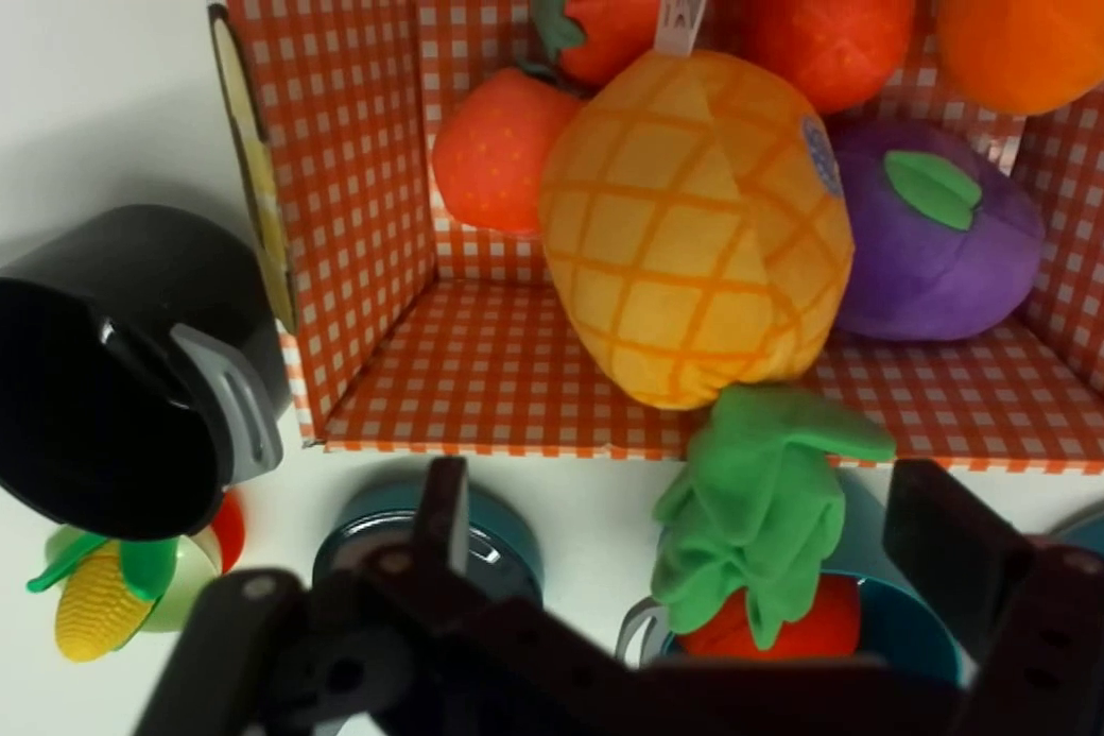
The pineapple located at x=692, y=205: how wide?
78 millimeters.
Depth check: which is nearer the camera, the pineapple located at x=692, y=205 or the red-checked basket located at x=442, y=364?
The pineapple.
